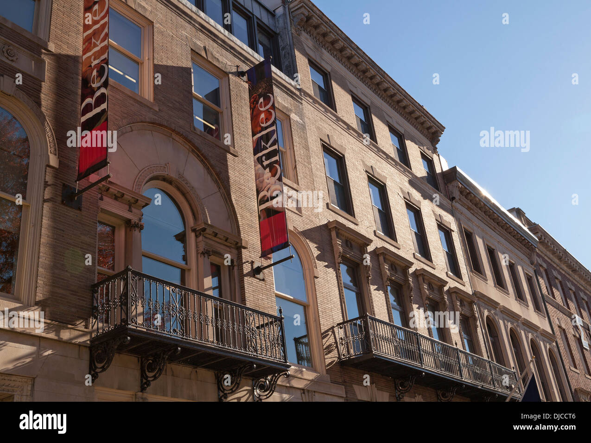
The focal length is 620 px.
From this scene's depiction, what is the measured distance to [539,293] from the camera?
35.4 meters

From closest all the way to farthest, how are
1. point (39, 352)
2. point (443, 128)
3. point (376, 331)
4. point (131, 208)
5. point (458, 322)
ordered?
point (39, 352), point (131, 208), point (376, 331), point (458, 322), point (443, 128)

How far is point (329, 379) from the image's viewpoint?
16.5 meters

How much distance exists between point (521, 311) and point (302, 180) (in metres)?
17.6

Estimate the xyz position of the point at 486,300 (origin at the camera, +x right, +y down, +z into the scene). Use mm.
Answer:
(8637, 3583, 27893)

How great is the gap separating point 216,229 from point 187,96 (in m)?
4.00

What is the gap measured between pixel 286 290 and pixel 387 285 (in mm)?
4891

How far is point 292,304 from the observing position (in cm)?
1727

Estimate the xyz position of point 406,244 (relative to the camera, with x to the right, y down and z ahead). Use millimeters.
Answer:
(4267, 884, 23704)

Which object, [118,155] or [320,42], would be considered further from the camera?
[320,42]

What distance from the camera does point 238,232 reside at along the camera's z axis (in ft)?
52.3

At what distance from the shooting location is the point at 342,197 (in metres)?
21.8

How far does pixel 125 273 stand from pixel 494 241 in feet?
84.3

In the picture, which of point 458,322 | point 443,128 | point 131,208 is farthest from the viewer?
point 443,128

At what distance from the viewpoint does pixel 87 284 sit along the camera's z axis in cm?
1151

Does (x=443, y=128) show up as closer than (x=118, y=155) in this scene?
No

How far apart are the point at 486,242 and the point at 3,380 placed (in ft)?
87.0

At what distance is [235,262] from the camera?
50.7ft

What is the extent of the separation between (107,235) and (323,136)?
1108 centimetres

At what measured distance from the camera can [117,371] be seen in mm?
11261

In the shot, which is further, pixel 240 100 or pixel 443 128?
pixel 443 128

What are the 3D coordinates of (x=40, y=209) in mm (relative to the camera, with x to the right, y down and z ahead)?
(-4692, -217, 11352)
